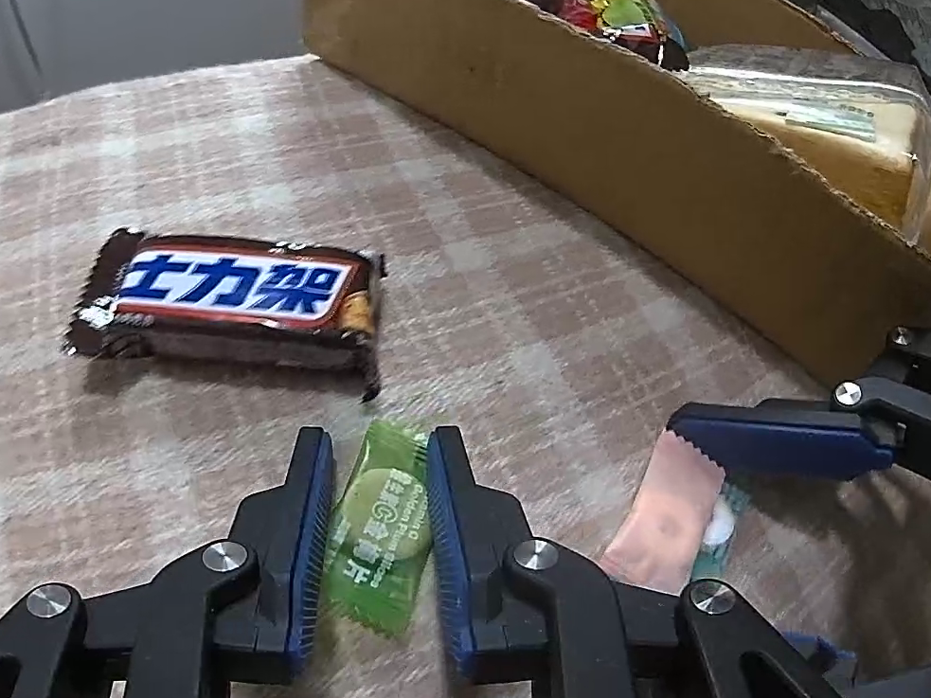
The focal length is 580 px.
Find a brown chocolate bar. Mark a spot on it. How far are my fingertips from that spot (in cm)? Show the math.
Where the fingertips would meet: at (378, 447), depth: about 13.1 cm
Brown chocolate bar: at (232, 308), depth: about 12.4 cm
Ahead = object depth - fingertip depth = 12.4 - 13.1 = -0.7 cm
Right of the fingertips: about -3.2 cm
Down from the fingertips: about -3.2 cm
Distance = sqrt(ahead^2 + right^2 + down^2) = sqrt((-0.7)^2 + (-3.2)^2 + (-3.2)^2) = 4.6 cm
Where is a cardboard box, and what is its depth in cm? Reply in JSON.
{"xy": [628, 145], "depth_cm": 14.9}
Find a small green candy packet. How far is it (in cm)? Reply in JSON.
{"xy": [379, 530], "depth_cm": 11.6}
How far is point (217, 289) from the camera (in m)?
0.126
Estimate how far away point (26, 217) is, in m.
0.157
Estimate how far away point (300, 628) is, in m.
0.069
